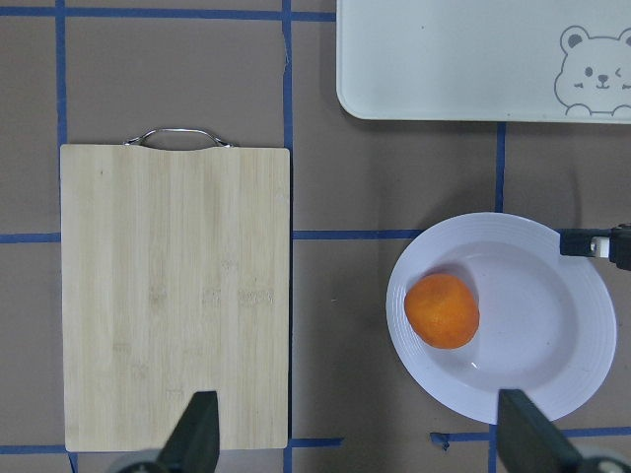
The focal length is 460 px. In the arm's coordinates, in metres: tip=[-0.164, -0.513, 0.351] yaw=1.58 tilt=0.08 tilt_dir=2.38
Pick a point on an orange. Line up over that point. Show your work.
Orange: pixel (441, 305)
Going straight down, the gripper lands at: (312, 273)
Offset right in the image ≈ 0.135 m
Offset up in the image ≈ -0.031 m
Image right, in the arm's axes = (cos(yaw), sin(yaw)) = (cos(1.58), sin(1.58)) = (-0.009, 1.000)
Image up, in the arm's axes = (-sin(yaw), cos(yaw)) = (-1.000, -0.009)
Move = offset right · image right + offset up · image up = 0.135 · (-0.009, 1.000) + (-0.031) · (-1.000, -0.009) = (0.030, 0.135) m
Target = tip + move = (-0.164, -0.513) + (0.030, 0.135) = (-0.134, -0.378) m
Distance to move = √(0.030² + 0.135²) = 0.138 m
Already lined up (within 0.02 m)? 0.138 ≥ 0.02, so no
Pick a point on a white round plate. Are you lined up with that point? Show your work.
White round plate: pixel (544, 340)
Going straight down, the gripper lands at: (312, 273)
Offset right in the image ≈ 0.268 m
Offset up in the image ≈ -0.080 m
Image right, in the arm's axes = (cos(yaw), sin(yaw)) = (cos(1.58), sin(1.58)) = (-0.009, 1.000)
Image up, in the arm's axes = (-sin(yaw), cos(yaw)) = (-1.000, -0.009)
Move = offset right · image right + offset up · image up = 0.268 · (-0.009, 1.000) + (-0.080) · (-1.000, -0.009) = (0.078, 0.269) m
Target = tip + move = (-0.164, -0.513) + (0.078, 0.269) = (-0.086, -0.244) m
Distance to move = √(0.078² + 0.269²) = 0.280 m
Lined up (within 0.02 m)? 0.280 ≥ 0.02, so no
